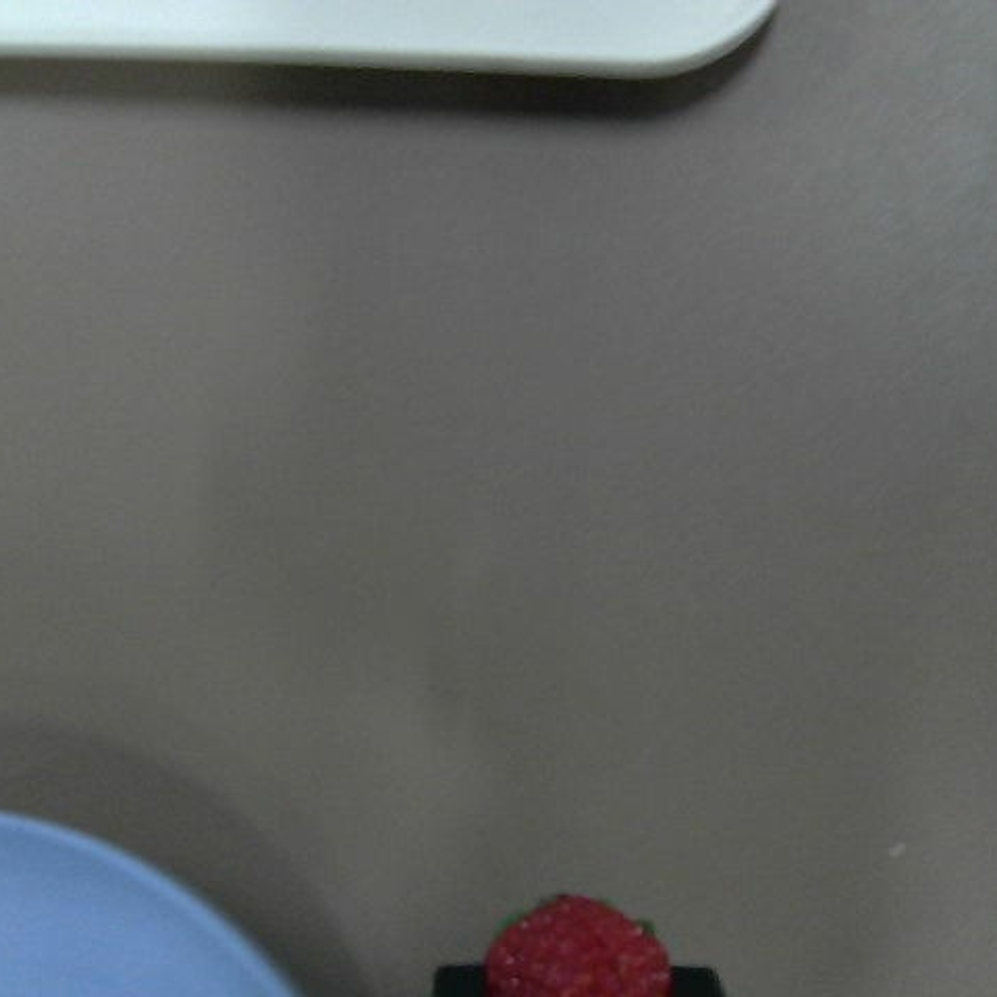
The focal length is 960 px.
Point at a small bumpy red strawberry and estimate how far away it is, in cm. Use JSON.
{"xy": [578, 952], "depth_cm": 14.5}
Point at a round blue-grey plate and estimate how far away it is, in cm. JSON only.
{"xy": [13, 906], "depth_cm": 24.8}
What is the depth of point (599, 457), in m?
0.228
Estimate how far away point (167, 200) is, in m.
0.256
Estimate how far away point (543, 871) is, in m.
0.223
